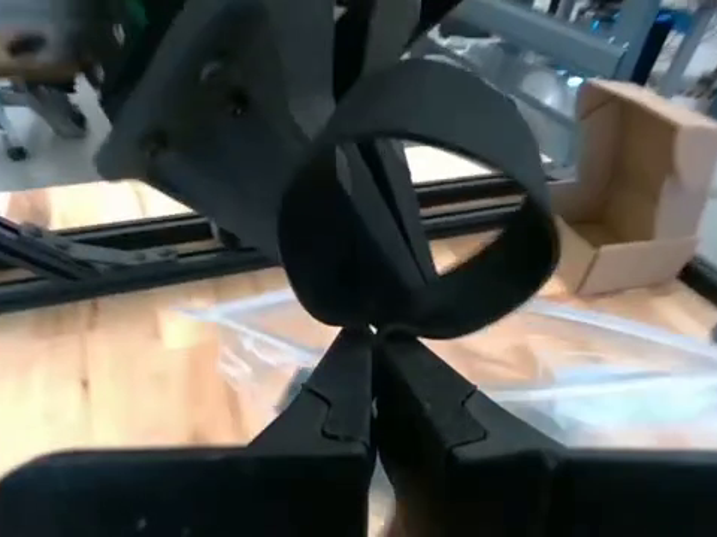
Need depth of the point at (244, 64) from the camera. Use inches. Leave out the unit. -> 3.5
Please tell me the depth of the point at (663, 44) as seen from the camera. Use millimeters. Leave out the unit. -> 2720
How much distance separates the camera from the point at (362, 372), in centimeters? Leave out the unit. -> 7.9
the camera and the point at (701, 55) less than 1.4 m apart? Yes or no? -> No.
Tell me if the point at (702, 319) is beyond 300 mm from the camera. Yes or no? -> Yes.
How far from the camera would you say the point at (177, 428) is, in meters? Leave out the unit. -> 0.291
